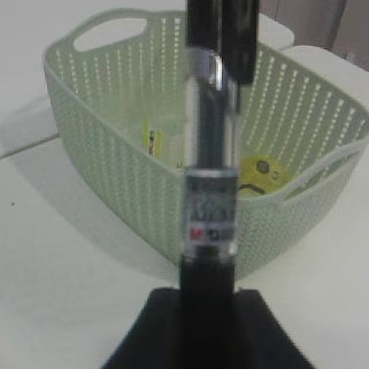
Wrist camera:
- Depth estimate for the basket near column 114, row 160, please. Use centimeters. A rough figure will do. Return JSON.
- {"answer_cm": 34}
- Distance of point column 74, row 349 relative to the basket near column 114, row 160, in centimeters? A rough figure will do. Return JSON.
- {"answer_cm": 11}
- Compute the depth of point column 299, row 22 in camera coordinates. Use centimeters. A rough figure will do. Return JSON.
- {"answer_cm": 184}
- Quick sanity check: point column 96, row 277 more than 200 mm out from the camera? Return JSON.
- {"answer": true}
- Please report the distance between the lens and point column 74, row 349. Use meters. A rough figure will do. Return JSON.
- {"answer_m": 0.32}
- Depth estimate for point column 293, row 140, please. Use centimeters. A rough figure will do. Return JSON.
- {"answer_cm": 43}
